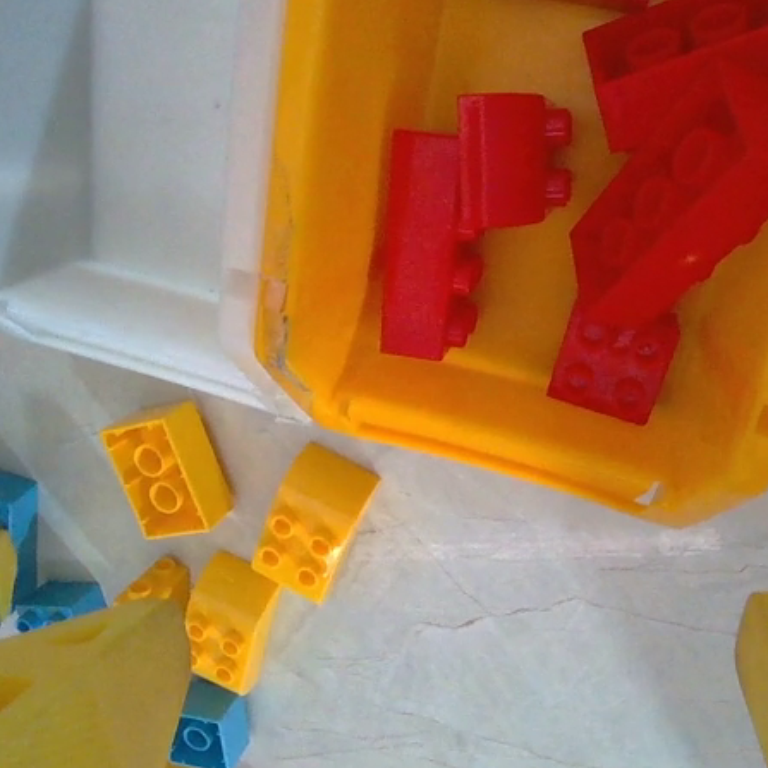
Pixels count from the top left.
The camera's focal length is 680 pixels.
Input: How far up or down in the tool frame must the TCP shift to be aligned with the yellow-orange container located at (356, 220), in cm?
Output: 3.0 cm up.
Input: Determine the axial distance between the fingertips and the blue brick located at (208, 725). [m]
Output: 0.134 m.
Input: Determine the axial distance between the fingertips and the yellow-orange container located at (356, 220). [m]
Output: 0.113 m.
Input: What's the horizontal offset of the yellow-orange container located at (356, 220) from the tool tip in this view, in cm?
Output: 2.7 cm left.
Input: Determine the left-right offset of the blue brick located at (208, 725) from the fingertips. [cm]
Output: 11.1 cm left.
